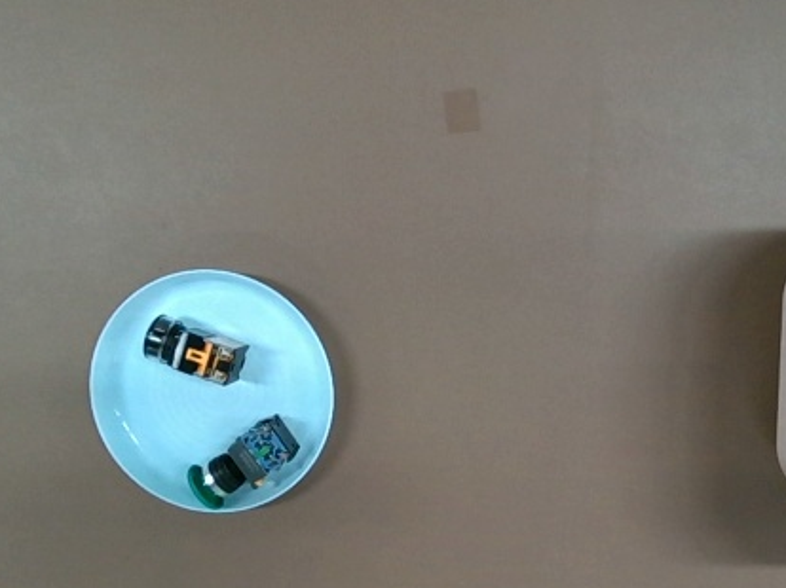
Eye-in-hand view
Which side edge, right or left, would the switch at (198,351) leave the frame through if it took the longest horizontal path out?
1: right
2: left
1: right
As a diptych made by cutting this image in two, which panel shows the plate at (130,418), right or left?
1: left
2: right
1: left
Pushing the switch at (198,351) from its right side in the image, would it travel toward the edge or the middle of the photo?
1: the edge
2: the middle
1: the edge
